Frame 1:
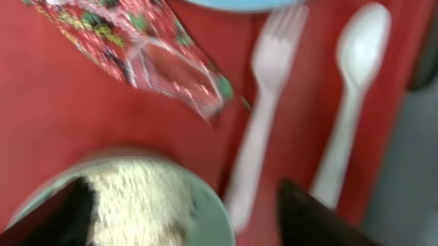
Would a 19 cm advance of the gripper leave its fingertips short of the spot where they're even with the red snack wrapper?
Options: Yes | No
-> No
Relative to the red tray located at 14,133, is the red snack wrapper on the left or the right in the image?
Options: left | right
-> right
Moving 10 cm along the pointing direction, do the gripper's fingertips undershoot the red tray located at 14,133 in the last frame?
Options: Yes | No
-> No
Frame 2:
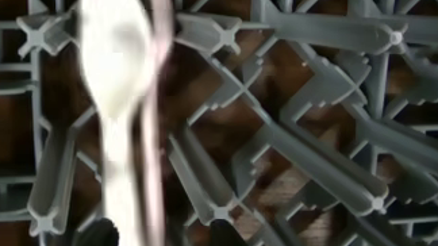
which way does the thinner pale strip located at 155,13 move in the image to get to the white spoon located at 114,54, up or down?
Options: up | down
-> down
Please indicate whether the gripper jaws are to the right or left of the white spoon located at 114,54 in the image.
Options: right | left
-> right
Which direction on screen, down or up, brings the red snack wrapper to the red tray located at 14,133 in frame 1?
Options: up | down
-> down
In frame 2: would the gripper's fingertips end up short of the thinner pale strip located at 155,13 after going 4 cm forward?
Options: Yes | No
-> Yes
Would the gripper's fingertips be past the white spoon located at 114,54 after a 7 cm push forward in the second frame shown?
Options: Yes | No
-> No
